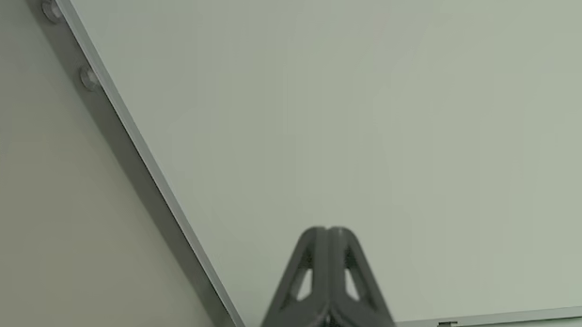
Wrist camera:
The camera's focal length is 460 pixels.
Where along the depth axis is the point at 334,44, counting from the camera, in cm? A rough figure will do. 57
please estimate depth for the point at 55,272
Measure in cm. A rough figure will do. 58
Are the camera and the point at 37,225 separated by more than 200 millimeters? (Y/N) Y.
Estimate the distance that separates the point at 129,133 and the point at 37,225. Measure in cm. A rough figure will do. 23
